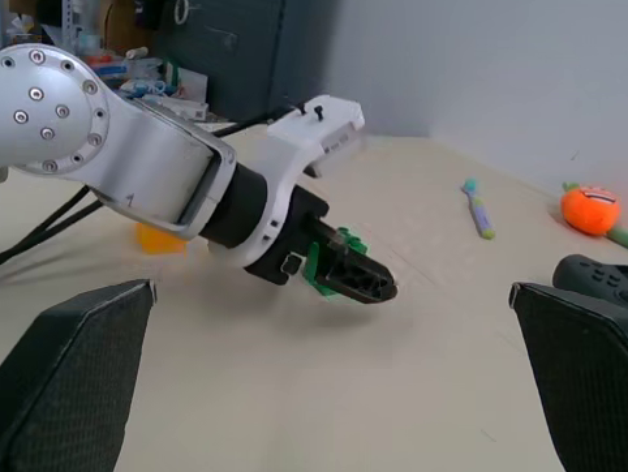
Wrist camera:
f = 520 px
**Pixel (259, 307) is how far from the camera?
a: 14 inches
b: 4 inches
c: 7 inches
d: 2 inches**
a: 14 inches

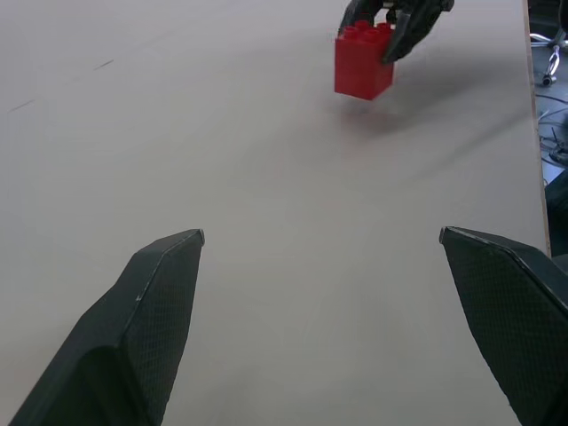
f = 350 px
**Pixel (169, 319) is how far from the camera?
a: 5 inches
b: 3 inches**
b: 3 inches

